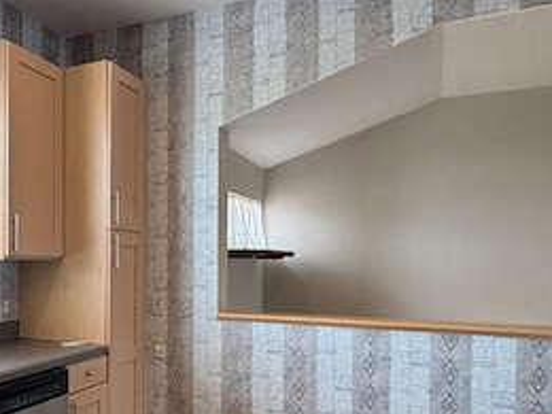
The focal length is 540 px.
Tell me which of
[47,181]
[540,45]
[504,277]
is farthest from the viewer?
[504,277]

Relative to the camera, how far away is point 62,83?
2.87m

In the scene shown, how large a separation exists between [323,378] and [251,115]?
1.55 m

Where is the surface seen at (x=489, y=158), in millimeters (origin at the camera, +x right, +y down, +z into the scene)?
(1500, -321, 4605)

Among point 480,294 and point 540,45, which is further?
point 480,294

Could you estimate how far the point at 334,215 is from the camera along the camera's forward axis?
4913mm

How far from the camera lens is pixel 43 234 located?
262 cm

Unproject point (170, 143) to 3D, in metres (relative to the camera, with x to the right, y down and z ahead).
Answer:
(-0.66, -0.37, 3.24)

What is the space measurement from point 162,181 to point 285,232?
1.95m

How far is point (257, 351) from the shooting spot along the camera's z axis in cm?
302

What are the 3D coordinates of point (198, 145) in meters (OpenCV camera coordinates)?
(-0.48, -0.35, 3.20)

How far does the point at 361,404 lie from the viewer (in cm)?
286

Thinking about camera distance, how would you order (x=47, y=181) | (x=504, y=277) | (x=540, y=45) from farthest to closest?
(x=504, y=277) > (x=540, y=45) > (x=47, y=181)

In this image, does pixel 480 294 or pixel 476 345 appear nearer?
pixel 476 345

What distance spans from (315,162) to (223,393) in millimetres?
2489

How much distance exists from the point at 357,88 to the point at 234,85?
33.5 inches

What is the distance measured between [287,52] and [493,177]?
2.21 metres

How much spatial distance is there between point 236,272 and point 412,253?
162cm

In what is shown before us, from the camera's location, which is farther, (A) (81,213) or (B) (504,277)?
(B) (504,277)

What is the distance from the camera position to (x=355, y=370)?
2893 millimetres

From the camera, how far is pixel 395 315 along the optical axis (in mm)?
4717

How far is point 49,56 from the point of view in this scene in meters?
3.27

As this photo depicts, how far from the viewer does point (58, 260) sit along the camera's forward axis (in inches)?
111
